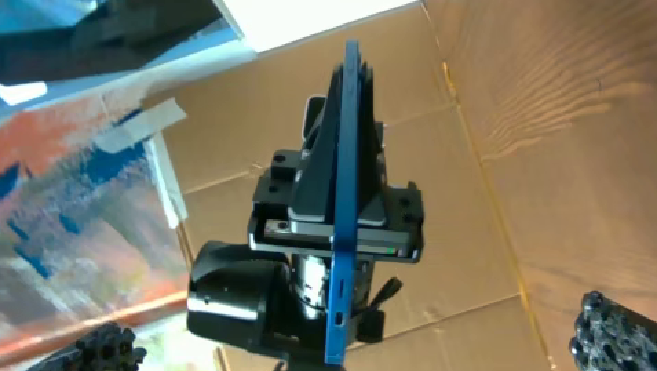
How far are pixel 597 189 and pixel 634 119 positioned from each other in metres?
0.11

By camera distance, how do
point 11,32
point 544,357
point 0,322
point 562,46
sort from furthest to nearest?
1. point 0,322
2. point 544,357
3. point 11,32
4. point 562,46

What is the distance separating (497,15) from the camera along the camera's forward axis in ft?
1.86

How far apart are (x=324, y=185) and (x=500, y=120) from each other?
528 millimetres

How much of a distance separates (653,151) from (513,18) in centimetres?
24.3

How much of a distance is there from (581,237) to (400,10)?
1.835ft

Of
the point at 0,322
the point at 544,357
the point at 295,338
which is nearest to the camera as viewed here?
the point at 295,338

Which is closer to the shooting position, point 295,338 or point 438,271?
point 295,338

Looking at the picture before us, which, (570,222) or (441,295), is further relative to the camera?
(441,295)

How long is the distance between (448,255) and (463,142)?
217 millimetres

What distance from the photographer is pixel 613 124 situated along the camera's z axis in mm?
402

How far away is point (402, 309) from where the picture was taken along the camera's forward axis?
0.85 m

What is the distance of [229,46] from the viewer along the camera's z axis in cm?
89.2

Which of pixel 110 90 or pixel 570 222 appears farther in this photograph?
pixel 110 90

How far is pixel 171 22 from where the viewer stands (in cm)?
80.6

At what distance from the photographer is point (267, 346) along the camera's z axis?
0.989ft

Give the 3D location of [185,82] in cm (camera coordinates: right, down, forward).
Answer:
(-28.5, -20.6, 89.4)

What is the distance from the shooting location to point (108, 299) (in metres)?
0.87

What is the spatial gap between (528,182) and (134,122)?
732mm

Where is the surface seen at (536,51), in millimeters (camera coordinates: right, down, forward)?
(237, -152, 500)

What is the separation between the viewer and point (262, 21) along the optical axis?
79.1 cm

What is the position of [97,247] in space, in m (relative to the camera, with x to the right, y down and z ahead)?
(-0.451, 0.121, 0.877)

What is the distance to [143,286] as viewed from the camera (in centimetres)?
86.9
